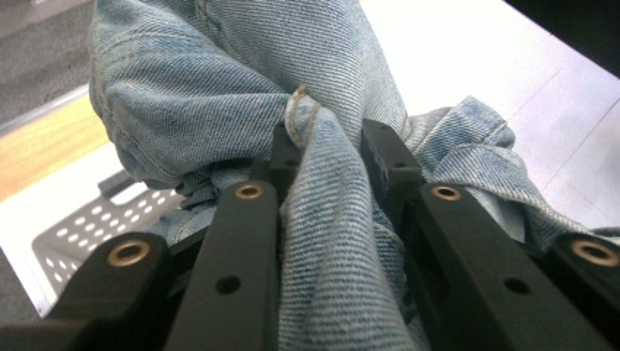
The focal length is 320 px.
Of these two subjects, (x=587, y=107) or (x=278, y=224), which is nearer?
(x=278, y=224)

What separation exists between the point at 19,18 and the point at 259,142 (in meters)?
1.653

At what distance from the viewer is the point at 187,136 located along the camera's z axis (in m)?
0.108

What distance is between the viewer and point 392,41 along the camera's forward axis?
0.491 metres

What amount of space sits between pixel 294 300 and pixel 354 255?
0.017 m

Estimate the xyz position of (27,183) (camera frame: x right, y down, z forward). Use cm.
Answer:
(-32.3, 0.9, 35.9)

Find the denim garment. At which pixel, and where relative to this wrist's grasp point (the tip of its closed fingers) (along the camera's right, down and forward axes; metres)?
(329, 220), offset (0.000, 0.015, -0.031)

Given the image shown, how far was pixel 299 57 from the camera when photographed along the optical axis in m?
0.116

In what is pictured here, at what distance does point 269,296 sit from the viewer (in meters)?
0.055

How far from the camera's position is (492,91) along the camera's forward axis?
1.551 feet

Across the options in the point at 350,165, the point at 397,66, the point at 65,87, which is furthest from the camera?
the point at 65,87

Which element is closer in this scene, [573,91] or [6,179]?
[6,179]

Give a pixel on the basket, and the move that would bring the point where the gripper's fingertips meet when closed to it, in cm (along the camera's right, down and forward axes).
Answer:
(79,225), offset (-21.4, 5.0, 17.8)

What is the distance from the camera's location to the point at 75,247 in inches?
11.69

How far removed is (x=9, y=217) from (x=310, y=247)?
1.356 feet

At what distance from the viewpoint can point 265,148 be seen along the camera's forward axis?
110 millimetres

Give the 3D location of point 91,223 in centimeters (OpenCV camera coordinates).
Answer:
(-20.0, 4.3, 28.8)

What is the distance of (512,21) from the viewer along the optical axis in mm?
547

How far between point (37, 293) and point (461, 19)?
68.2 cm
